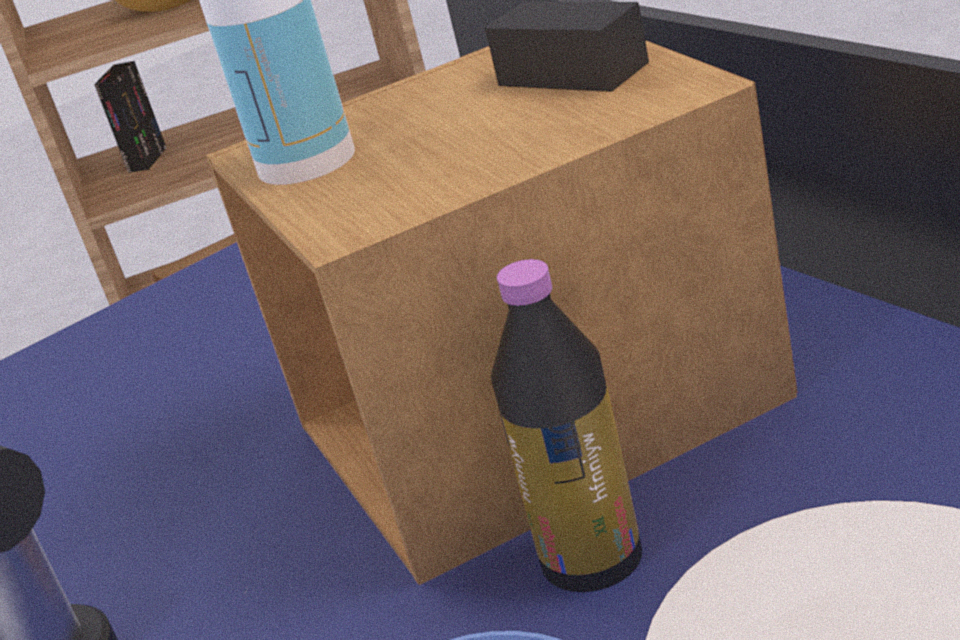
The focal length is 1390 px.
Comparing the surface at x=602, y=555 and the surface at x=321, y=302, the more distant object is the surface at x=321, y=302.
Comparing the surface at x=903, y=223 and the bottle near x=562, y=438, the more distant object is the surface at x=903, y=223.
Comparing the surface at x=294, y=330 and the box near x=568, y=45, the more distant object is the surface at x=294, y=330.
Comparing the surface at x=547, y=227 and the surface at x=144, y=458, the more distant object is the surface at x=144, y=458.
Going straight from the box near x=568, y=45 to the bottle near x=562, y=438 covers 28.0 centimetres.
